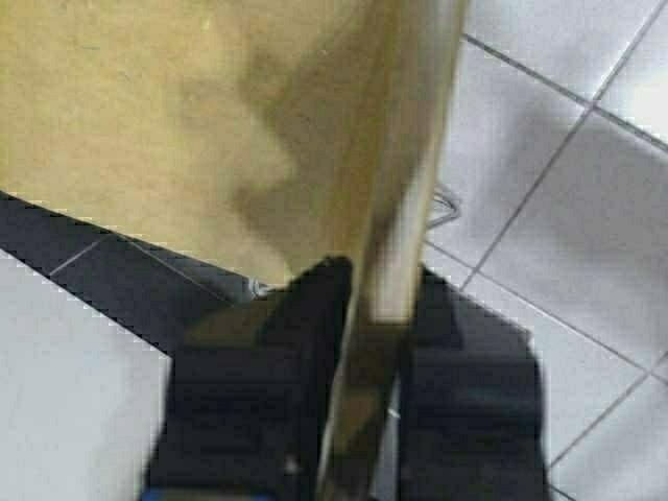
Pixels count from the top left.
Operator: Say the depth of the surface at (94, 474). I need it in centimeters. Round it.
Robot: roughly 86 cm
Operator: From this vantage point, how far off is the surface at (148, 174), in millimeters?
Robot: roughly 576 mm
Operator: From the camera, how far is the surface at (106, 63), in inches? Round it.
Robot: roughly 21 in
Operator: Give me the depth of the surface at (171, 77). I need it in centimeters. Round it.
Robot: roughly 53 cm
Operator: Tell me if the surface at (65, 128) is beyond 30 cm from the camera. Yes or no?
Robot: yes
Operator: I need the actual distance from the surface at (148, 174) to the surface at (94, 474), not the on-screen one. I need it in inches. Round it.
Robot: roughly 19 in
